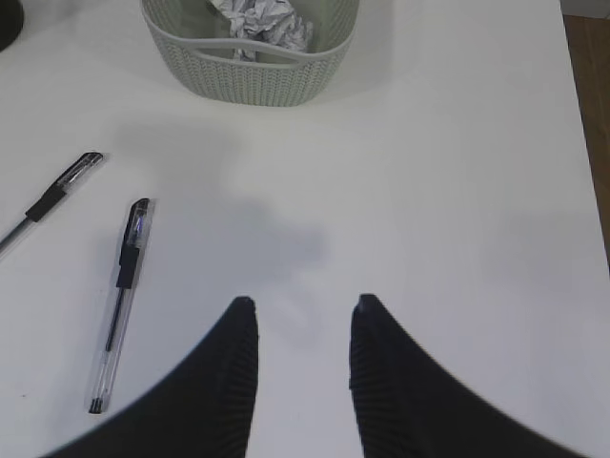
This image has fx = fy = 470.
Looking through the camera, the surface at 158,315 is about 0.34 m away.
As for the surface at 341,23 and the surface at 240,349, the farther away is the surface at 341,23.
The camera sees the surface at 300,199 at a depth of 0.38 m.
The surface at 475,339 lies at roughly 0.36 m from the camera.
